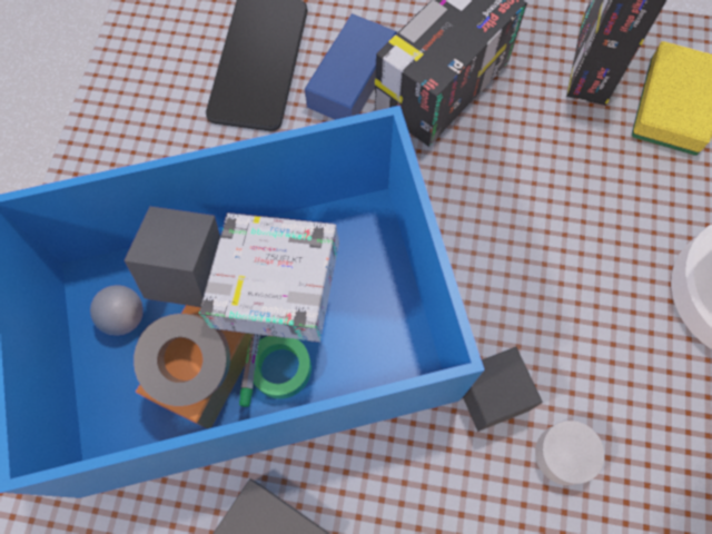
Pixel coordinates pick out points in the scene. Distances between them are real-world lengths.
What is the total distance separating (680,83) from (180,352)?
1.605ft

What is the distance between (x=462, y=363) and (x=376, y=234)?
0.550ft

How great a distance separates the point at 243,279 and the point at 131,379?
0.157 meters

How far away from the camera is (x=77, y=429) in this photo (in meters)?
0.524

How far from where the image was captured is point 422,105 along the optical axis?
1.863 ft

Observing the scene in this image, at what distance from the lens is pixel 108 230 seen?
0.544 metres

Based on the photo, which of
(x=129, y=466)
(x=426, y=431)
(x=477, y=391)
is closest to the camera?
(x=129, y=466)

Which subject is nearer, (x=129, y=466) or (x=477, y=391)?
(x=129, y=466)

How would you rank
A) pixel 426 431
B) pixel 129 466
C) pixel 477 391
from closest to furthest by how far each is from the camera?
pixel 129 466 < pixel 477 391 < pixel 426 431

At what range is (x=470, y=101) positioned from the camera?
2.059 ft

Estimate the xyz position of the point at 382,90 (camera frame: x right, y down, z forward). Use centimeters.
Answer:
(2.3, -15.5, 59.6)

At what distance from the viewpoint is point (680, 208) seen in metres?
0.592

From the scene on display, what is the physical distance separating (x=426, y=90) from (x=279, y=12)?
0.204 meters

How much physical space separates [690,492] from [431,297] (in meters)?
0.244

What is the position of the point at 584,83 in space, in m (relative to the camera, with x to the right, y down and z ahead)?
(0.206, -0.165, 0.609)

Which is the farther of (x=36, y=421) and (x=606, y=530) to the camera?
(x=606, y=530)

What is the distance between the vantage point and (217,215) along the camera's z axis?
0.565 m

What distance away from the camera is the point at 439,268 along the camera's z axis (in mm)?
454

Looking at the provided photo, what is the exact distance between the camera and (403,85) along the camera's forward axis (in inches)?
22.23

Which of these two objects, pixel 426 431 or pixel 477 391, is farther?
pixel 426 431

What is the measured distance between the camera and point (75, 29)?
60.61 inches

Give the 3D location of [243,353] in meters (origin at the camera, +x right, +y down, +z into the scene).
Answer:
(-0.087, 0.067, 0.523)

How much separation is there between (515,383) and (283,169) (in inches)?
9.35
